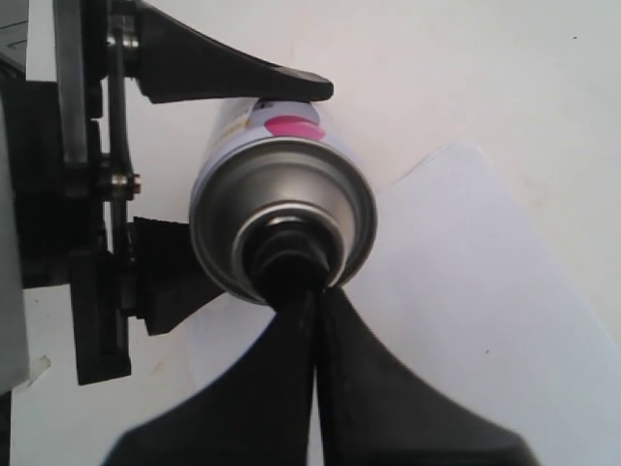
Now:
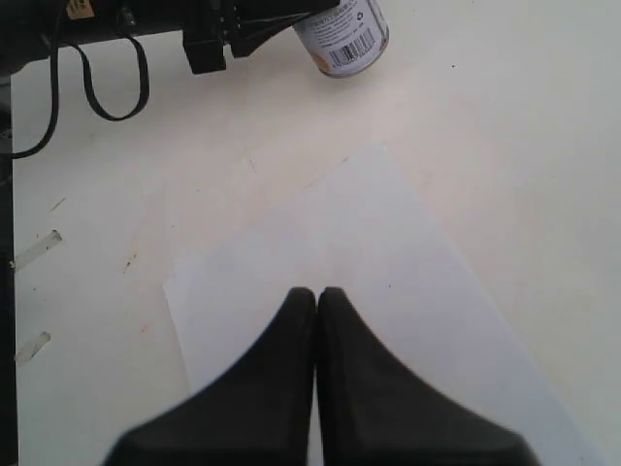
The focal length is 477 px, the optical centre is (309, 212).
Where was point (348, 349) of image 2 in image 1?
on the gripper
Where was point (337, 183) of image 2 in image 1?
[417, 188]
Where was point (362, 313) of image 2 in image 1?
[455, 376]
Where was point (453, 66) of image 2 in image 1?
[587, 30]
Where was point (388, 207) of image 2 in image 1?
[492, 225]
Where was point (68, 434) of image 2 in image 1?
out of view
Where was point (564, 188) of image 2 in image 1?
out of view
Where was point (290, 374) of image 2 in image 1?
on the gripper
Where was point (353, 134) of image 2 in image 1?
[440, 120]
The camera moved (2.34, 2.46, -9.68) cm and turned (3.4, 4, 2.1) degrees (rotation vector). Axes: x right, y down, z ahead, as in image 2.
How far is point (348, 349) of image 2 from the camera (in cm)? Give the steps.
In image 1: it moves with the camera, so can't triangulate
Depth ~ 8.5 cm
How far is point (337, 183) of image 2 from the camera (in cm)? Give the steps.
In image 1: (417, 188)
Lens distortion: small
Without the rotation = (417, 188) rotated by (-3.4, -4, -2.1) degrees = (382, 213)
Shift in x = 382 - 337 = 45 px
Pixels from centre = 382 - 309 = 73 px
Depth = (focal length * move right - pixels from centre * move ahead) / shift = (477 * 2.34 - 73 * (-9.68)) / 45 = (1116.18 - (-706.64)) / 45 = 1822.82 / 45 = 40.5 cm
